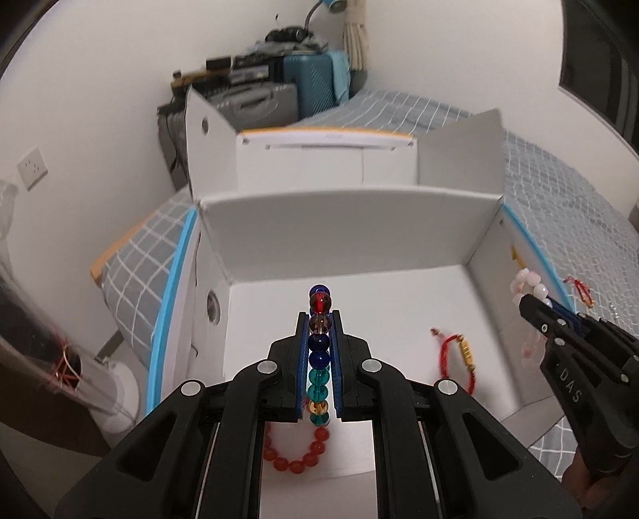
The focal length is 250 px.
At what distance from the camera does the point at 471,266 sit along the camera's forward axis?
0.989 feet

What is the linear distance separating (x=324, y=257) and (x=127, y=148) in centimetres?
74.2

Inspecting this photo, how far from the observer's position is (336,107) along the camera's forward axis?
0.845m

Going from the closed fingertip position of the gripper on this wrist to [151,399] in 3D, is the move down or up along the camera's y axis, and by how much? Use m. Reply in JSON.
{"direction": "down", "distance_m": 0.041}

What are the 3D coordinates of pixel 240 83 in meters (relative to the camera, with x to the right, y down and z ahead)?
(-0.255, -0.590, 0.623)

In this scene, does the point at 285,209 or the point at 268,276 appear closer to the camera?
the point at 285,209

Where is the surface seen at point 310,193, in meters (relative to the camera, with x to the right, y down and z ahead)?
(-0.006, -0.059, 0.208)

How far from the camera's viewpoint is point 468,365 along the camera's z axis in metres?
0.215

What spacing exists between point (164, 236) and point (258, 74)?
2.205ft

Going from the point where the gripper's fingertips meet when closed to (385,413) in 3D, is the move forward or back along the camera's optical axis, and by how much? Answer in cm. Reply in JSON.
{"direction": "back", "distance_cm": 7.6}

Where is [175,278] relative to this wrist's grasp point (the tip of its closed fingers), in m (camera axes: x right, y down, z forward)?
(-0.097, -0.024, 0.016)

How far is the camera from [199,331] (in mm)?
180

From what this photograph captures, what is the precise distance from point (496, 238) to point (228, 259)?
31.7cm

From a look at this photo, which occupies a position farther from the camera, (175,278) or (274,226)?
(274,226)

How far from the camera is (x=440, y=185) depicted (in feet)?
1.197

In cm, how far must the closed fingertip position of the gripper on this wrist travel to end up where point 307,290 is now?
15.3

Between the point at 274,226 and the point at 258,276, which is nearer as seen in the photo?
the point at 274,226

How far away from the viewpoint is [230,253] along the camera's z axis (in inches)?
9.69

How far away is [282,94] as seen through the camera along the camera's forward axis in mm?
687

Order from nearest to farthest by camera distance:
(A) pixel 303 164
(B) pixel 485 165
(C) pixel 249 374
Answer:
(C) pixel 249 374 → (B) pixel 485 165 → (A) pixel 303 164

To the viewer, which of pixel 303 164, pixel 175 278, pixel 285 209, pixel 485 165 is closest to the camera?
pixel 175 278

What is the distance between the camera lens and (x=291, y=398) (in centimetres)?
6.5

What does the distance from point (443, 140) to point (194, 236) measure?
0.390 metres

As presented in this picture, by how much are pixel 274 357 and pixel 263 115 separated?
773 millimetres

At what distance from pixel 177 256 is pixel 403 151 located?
431mm

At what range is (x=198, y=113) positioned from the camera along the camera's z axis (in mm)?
199

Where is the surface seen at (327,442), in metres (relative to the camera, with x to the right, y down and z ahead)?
(0.008, 0.161, 0.175)
